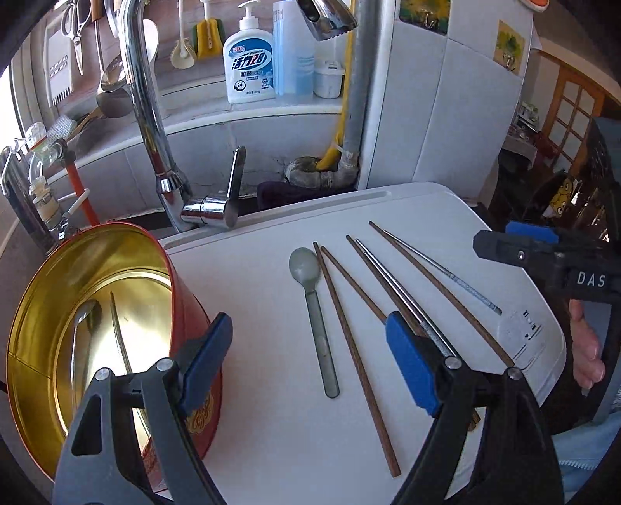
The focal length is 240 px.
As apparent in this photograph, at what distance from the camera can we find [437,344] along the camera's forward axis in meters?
0.186

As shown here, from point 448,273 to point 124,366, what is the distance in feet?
1.207

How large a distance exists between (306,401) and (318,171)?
13.48 inches

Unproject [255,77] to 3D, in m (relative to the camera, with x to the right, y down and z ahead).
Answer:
(-0.086, -0.288, 0.304)

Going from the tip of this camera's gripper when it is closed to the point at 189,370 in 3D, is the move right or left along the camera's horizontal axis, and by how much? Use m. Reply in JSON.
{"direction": "left", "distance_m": 0.040}

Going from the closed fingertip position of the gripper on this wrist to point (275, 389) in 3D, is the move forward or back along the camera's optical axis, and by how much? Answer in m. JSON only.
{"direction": "forward", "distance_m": 0.041}

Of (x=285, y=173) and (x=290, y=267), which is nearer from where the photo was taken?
(x=290, y=267)

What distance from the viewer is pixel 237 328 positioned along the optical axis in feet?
0.681

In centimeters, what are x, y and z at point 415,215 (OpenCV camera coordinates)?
(15.3, -5.6, 31.1)

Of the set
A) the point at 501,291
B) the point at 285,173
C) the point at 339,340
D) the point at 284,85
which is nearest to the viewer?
the point at 339,340

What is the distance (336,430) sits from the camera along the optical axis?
0.148 m

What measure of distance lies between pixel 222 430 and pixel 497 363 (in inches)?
10.54

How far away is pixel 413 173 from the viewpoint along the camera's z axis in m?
0.365

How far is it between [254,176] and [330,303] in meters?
0.276

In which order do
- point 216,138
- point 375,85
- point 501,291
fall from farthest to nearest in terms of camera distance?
1. point 216,138
2. point 375,85
3. point 501,291

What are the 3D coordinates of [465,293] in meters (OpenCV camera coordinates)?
(0.180, 0.044, 0.226)

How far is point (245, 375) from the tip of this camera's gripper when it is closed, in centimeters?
9.8

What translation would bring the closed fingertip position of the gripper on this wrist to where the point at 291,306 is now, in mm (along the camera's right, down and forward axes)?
(-16, 15, 93)

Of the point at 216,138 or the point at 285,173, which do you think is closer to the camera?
the point at 216,138

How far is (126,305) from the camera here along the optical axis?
0.694ft

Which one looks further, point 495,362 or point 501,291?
point 501,291

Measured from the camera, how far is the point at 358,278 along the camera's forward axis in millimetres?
243

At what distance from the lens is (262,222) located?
0.302m

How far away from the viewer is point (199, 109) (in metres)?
0.330

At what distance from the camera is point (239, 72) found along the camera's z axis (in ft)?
0.946

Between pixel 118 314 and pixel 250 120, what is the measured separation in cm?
32.3

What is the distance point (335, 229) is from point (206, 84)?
1.277 feet
